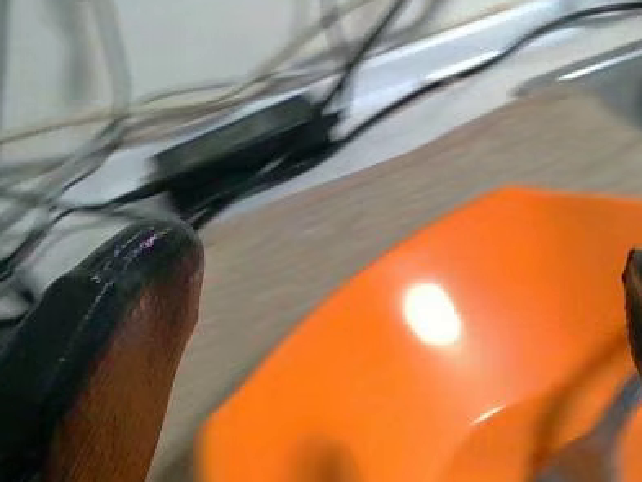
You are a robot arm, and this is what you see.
- pixel (512, 293) distance to camera: 9.6 inches
- pixel (72, 363) camera depth: 2.6 inches
- pixel (325, 327) distance from pixel (126, 244): 6.0 inches
- proximity winner pixel (371, 401) vs pixel (606, 191): pixel (371, 401)
- pixel (325, 327) depth (from camera): 9.2 inches
- camera depth of pixel (98, 172): 19.8 inches
- distance camera to pixel (126, 244): 3.5 inches
- point-to-point distance pixel (371, 401)–pixel (512, 293): 2.6 inches
